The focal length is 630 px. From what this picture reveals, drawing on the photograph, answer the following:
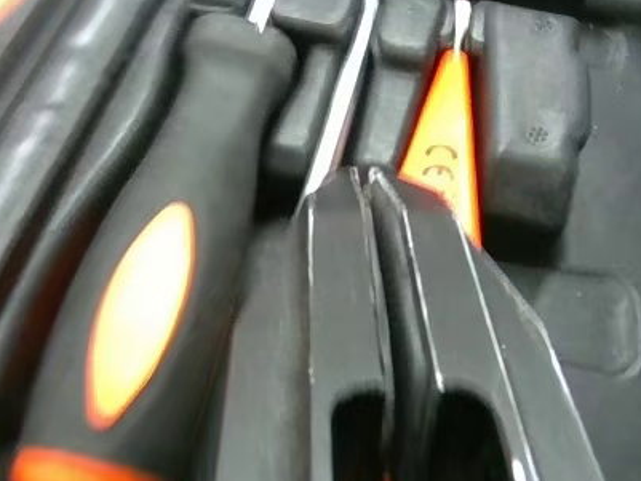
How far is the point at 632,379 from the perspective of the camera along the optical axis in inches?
4.10

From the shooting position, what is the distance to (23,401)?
0.09 m

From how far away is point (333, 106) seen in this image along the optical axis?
116 mm

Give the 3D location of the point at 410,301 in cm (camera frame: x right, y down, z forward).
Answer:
(0.9, 0.6, 6.4)

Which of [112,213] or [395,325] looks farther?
[112,213]

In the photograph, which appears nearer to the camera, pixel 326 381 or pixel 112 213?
pixel 326 381

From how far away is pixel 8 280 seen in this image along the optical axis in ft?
0.28

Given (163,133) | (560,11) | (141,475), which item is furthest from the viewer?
(560,11)

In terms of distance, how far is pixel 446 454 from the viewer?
6.1cm

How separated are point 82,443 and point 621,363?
0.08 m

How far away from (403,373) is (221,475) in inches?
0.78

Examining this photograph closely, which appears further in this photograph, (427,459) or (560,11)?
(560,11)

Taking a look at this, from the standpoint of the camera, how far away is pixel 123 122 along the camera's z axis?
0.335 ft

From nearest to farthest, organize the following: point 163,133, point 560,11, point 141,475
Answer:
1. point 141,475
2. point 163,133
3. point 560,11

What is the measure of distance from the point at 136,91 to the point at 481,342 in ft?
0.24

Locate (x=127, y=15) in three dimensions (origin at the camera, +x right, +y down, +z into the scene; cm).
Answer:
(-3.5, -4.1, 11.2)

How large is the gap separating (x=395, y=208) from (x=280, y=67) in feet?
0.16

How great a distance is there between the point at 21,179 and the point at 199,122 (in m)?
0.03

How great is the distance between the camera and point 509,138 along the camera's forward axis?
0.11 meters

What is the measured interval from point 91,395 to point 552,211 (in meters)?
0.08

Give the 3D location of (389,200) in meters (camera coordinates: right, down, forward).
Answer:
(0.008, -0.005, 0.077)

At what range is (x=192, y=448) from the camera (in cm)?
8.1

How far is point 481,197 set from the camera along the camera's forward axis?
0.357 feet
